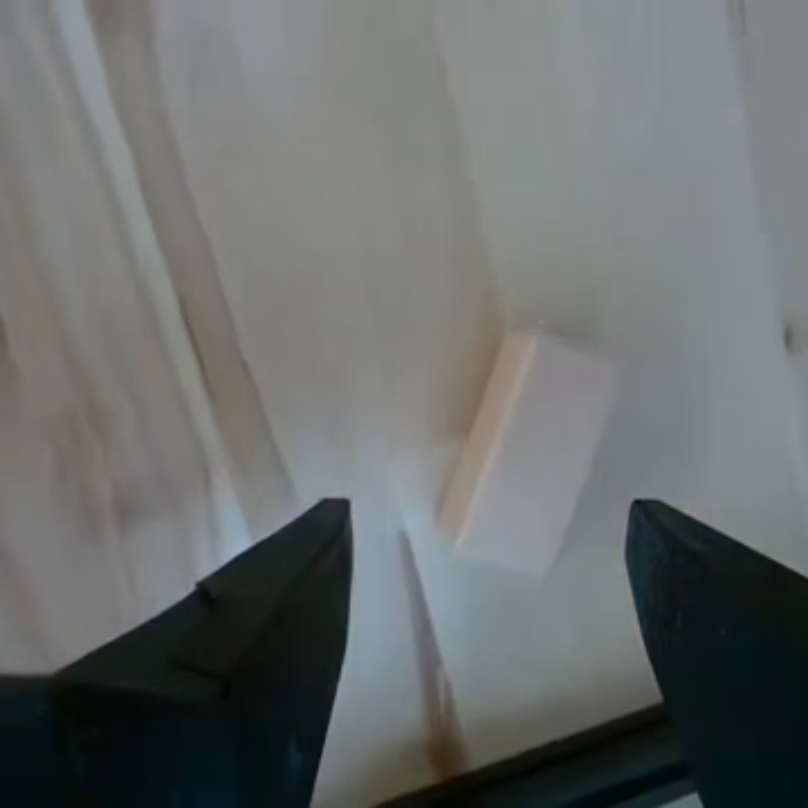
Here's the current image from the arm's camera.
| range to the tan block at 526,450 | 22.5 centimetres |
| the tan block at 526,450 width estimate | 4.0 centimetres |
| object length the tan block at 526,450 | 7.3 centimetres |
